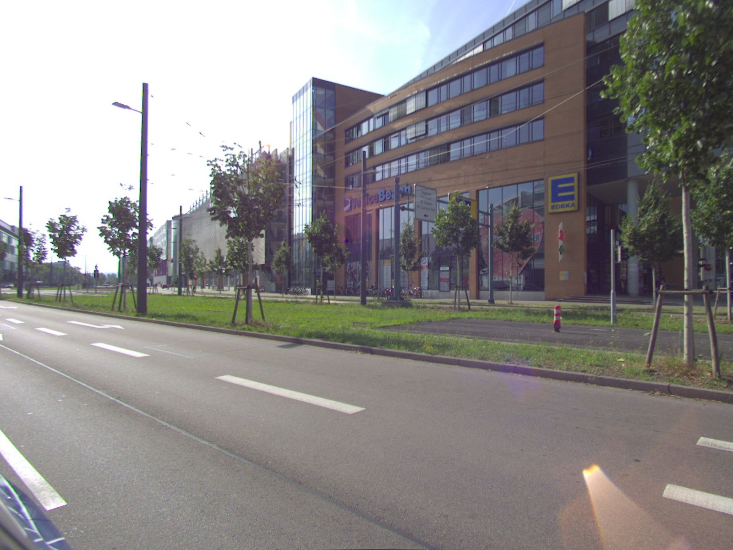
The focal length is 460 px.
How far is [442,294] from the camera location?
47.1m

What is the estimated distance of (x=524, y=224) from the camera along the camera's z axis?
1296 inches

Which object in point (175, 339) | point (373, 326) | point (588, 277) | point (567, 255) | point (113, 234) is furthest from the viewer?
point (588, 277)

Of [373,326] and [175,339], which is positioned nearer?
[175,339]

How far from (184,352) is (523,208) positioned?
119ft

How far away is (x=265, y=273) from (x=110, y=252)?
176 ft

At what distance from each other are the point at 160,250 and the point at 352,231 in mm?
24387

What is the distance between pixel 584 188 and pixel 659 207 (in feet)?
35.7

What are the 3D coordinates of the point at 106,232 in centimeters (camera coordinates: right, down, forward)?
(-1240, -199, 2222)

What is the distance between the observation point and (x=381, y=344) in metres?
9.60

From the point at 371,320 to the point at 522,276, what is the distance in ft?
95.3

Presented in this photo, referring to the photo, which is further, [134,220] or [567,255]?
[567,255]

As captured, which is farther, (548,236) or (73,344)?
(548,236)

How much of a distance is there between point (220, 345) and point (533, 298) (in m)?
34.2

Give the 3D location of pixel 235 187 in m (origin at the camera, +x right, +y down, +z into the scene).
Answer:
(-4.02, -2.61, 14.25)

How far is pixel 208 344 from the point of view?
35.3 ft

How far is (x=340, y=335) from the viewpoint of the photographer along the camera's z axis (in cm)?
1126

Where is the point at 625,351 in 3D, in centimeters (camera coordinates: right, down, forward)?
(538, 154, 932)

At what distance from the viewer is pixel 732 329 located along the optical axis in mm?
14393

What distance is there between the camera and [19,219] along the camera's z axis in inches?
1607

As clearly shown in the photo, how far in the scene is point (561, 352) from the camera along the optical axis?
945cm

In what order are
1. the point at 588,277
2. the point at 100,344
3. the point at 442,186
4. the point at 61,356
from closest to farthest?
the point at 61,356, the point at 100,344, the point at 588,277, the point at 442,186

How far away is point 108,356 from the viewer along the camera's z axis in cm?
922
